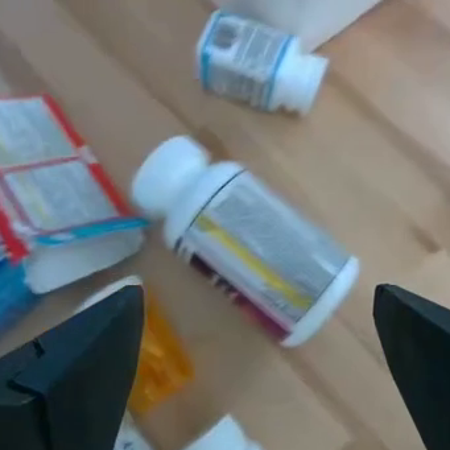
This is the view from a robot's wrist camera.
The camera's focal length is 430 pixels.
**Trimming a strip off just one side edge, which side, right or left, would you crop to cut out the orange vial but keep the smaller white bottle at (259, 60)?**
left

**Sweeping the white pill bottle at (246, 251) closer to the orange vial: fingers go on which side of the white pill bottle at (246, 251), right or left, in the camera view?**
right

